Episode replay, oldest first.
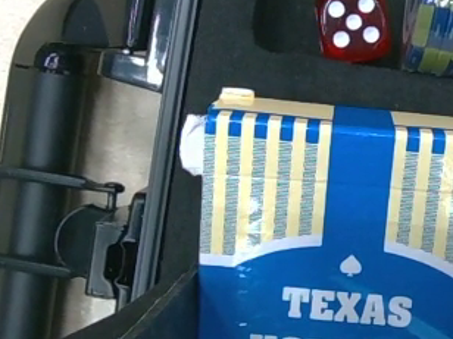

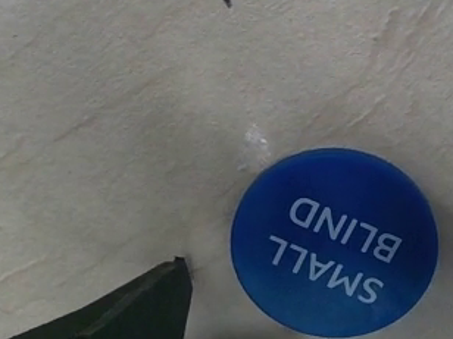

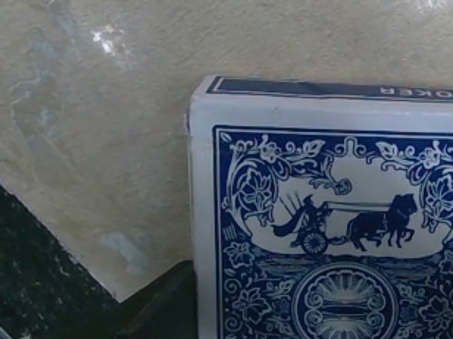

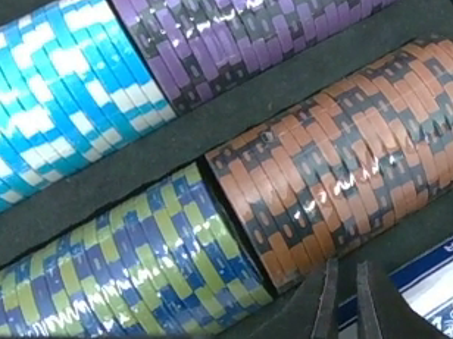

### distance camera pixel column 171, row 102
~15.9 cm

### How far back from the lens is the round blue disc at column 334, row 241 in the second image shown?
~14.9 cm

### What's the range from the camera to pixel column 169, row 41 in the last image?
~15.1 cm

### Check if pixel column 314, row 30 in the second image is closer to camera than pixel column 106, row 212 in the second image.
yes

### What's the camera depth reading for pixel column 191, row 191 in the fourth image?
~15.2 cm

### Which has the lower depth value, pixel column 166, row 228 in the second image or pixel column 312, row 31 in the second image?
pixel column 312, row 31 in the second image

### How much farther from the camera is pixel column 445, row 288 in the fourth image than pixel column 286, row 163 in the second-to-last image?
2.9 cm

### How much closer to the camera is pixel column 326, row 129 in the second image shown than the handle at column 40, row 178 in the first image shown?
4.8 cm

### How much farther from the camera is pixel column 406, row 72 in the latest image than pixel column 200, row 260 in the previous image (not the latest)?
2.2 cm

